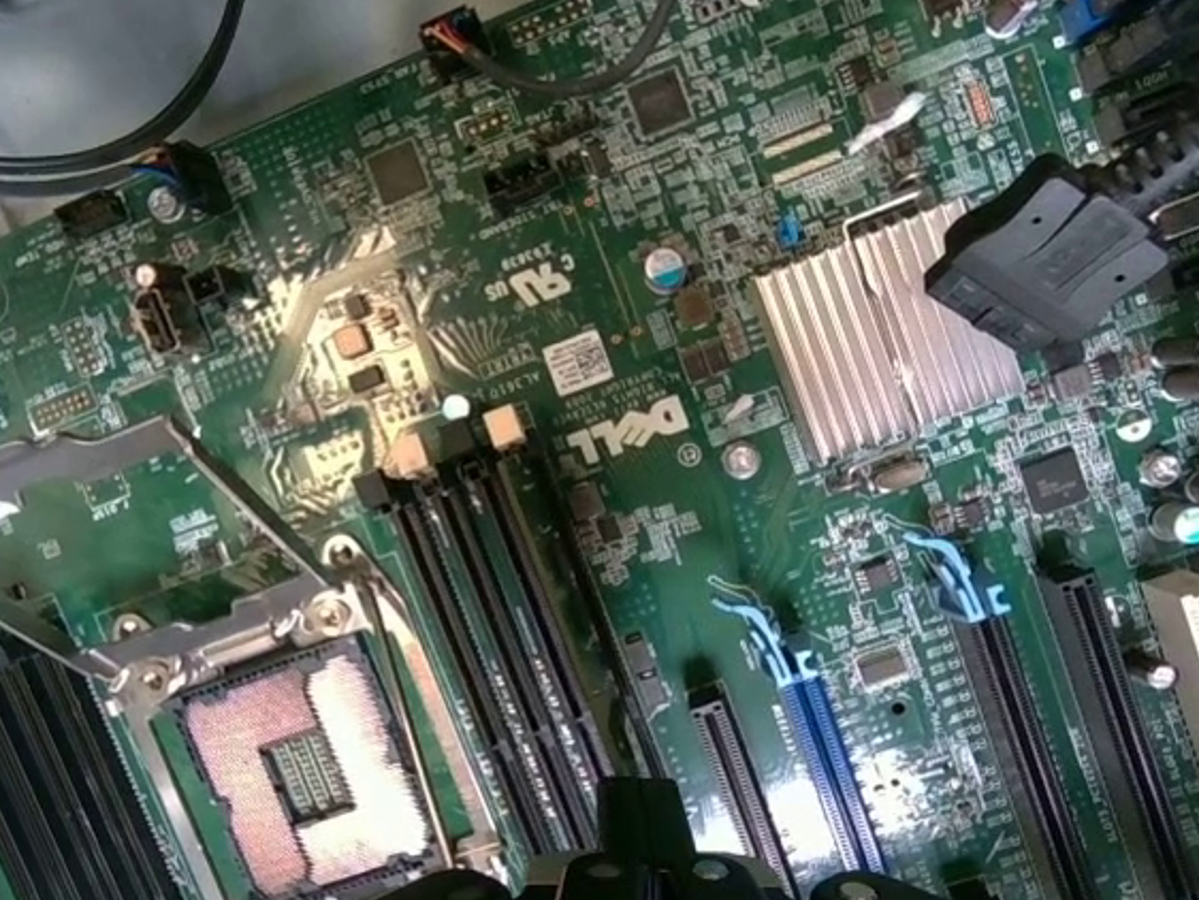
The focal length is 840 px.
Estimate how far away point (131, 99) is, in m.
0.201
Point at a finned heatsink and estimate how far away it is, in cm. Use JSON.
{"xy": [877, 352], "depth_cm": 17.2}
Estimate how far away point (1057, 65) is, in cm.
17.2
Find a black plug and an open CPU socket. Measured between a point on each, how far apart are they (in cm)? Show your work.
Black plug: pixel (1059, 259), depth ≈ 11.3 cm
Open CPU socket: pixel (299, 770), depth ≈ 20.1 cm
Difference across the image ≈ 16.5 cm
Depth difference = 20.1 - 11.3 = 8.8 cm
Distance = √(difference across the image² + depth difference²) = √(16.5² + 8.8²) = 18.7 cm
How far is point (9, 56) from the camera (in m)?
0.203
